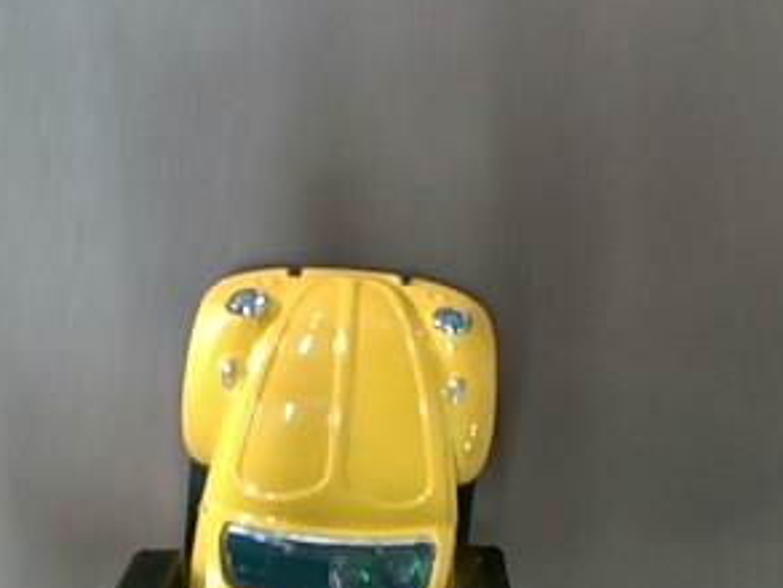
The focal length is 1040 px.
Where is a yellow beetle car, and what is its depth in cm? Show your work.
Location: (338, 394)
Endpoints: (190, 552), (452, 566)
Apparent size = √((452 - 190)² + (566 - 552)²) = 262 px
True size ≈ 3.5 cm
Distance from the camera = focal length × true size / apparent size = 1040 × 3.5 / 262 = 13.9 cm
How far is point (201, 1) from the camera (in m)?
0.161
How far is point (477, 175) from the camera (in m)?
0.164
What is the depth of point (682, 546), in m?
0.171
